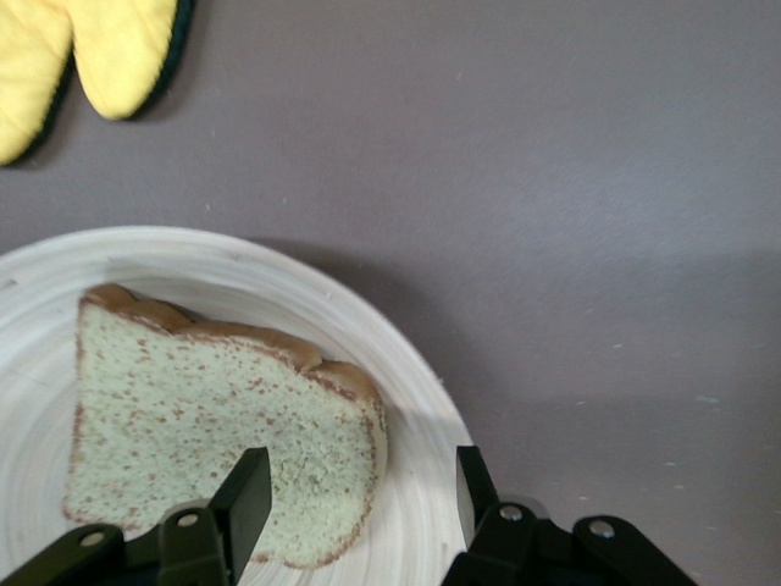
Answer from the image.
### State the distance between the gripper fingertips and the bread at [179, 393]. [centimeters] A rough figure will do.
9 centimeters.

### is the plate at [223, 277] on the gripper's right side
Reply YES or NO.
NO.

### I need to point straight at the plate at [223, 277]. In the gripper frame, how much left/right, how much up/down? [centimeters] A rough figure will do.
Left by 6 centimeters, up by 6 centimeters.

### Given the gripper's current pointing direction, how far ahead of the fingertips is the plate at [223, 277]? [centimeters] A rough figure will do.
5 centimeters.

